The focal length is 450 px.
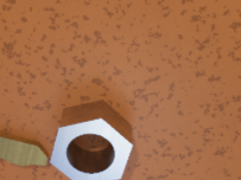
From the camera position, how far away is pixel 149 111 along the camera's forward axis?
10.2cm

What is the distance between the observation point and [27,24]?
9.2 cm

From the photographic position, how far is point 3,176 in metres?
0.111

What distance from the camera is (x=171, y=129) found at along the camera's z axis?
104mm

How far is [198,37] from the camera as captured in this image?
9.4 centimetres

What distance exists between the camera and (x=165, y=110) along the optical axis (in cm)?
10.2
